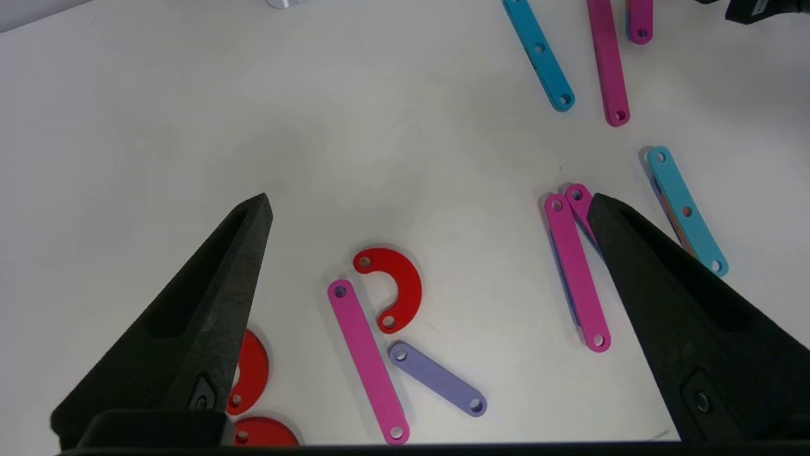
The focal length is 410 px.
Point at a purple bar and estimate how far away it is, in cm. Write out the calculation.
Position in the image: (437, 379)
Opposite edges: (389, 346), (485, 410)
Size in the image = √((485 − 389)² + (410 − 346)²) = 115 px
Physical size ≈ 9.1 cm
Distance = focal length × physical size ÷ size in the image = 410 × 9.1 ÷ 115 = 32.4 cm
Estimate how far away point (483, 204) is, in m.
0.34
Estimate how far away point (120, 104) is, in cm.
33.4
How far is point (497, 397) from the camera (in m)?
0.32
